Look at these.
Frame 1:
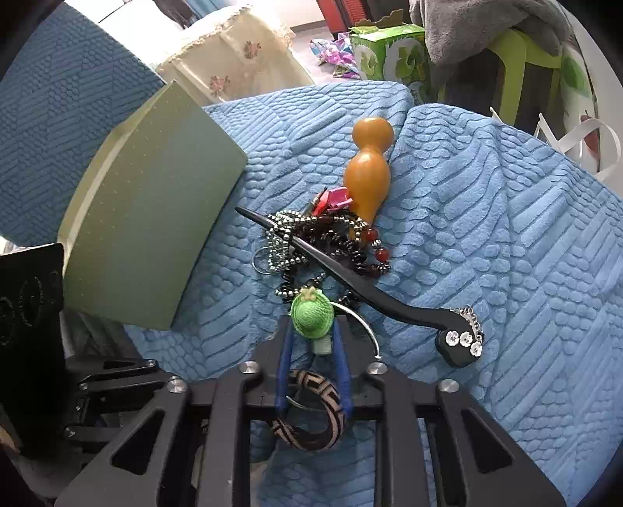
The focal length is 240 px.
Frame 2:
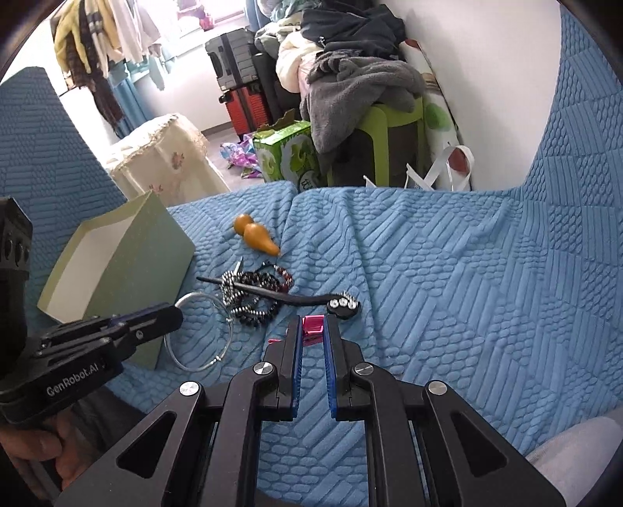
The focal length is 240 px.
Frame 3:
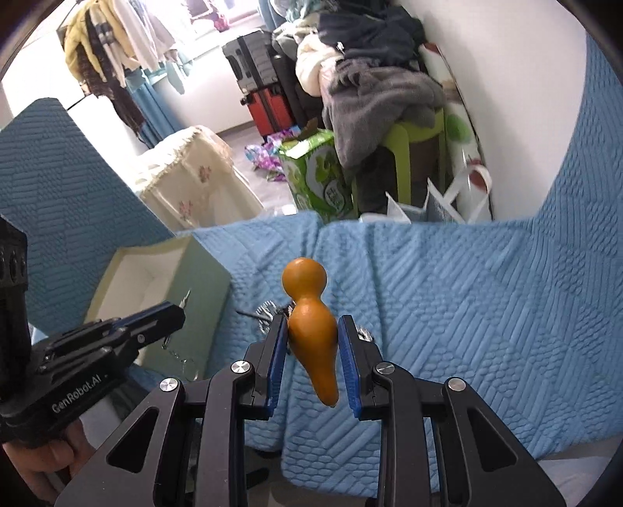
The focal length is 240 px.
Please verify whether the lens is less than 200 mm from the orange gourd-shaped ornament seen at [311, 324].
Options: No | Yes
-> Yes
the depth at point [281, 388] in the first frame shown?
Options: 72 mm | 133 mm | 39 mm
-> 72 mm
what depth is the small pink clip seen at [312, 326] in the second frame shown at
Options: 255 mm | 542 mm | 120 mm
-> 120 mm
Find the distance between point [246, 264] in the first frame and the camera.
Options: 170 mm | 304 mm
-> 170 mm
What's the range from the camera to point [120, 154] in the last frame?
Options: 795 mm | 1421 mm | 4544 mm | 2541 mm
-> 1421 mm
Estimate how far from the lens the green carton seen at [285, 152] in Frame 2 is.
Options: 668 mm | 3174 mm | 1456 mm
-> 668 mm
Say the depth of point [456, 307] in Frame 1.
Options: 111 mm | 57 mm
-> 111 mm
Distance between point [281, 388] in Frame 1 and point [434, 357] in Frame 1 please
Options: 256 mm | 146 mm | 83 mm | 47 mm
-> 83 mm
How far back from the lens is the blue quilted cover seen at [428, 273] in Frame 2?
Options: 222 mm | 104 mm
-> 222 mm
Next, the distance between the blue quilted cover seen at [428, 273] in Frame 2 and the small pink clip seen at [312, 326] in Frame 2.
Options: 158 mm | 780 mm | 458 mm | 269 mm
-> 158 mm
